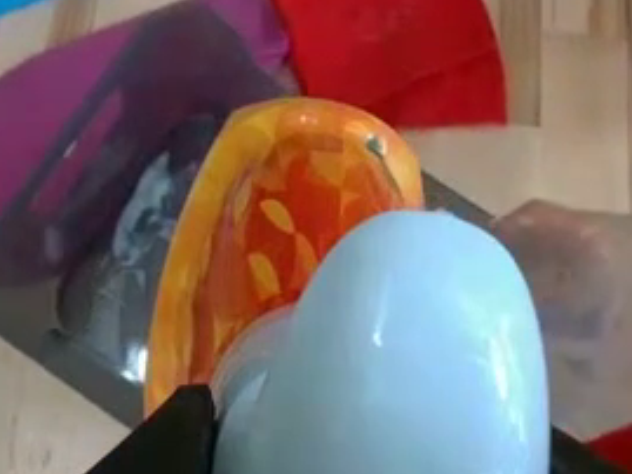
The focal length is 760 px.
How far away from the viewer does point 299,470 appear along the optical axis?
7.1 centimetres

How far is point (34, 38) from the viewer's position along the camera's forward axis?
362mm

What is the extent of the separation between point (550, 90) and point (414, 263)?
0.338 m

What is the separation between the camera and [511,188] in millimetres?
374

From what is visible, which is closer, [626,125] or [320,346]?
[320,346]

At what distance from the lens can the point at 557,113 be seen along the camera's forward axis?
387 millimetres

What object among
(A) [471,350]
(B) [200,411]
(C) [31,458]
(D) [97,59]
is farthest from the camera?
(D) [97,59]

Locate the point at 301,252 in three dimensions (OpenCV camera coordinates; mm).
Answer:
(-3, 3, 139)

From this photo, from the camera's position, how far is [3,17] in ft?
1.188

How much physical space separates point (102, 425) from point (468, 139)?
0.216m

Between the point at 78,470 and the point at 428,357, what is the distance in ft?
0.921

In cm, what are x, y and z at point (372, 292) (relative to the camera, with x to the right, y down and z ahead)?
(0.5, 0.5, 7.6)

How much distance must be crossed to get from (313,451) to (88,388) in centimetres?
27.0

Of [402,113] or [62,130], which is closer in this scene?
[62,130]

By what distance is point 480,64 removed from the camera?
385mm

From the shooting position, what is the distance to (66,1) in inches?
14.52

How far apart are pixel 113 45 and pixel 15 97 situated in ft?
0.171

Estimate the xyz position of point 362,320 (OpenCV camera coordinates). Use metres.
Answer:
(0.004, 0.008, 0.074)

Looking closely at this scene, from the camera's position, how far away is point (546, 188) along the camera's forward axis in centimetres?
37.6

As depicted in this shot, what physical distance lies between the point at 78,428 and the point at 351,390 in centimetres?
27.7

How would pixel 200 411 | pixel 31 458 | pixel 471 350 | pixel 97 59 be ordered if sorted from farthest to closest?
pixel 97 59 → pixel 31 458 → pixel 200 411 → pixel 471 350

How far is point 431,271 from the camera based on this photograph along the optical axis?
0.077 meters

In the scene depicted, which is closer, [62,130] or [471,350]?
[471,350]
